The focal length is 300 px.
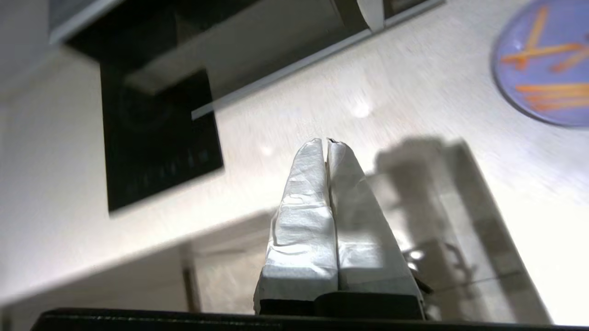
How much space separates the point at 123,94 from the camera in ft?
2.301

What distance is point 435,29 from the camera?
465 mm

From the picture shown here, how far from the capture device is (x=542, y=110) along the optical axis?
1.238ft

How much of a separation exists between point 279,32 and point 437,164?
29.7 centimetres

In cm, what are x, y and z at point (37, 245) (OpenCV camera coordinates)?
(-61.4, 18.8, 70.8)

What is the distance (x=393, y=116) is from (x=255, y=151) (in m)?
0.242

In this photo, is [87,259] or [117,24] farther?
[87,259]

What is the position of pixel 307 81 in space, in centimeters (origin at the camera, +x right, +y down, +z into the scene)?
(2.3, -15.3, 53.1)

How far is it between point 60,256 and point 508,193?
87.6 centimetres

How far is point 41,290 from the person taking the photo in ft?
2.198

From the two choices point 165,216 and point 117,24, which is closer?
point 117,24

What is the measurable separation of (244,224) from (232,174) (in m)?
0.094

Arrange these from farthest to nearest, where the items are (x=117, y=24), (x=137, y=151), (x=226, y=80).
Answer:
(x=137, y=151) → (x=226, y=80) → (x=117, y=24)

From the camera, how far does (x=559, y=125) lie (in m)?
0.380

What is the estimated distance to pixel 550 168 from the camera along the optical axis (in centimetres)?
37.5

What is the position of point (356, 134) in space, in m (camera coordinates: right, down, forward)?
(0.100, -0.053, 0.475)

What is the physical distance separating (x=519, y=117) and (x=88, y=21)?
1.817ft

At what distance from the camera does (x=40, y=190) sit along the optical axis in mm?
748

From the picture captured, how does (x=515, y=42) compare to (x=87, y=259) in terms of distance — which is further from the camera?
(x=87, y=259)

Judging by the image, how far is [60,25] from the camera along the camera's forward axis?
0.345m

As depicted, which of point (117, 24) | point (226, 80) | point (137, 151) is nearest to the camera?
point (117, 24)

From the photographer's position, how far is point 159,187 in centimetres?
60.1

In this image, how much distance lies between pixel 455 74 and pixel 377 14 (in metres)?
0.146
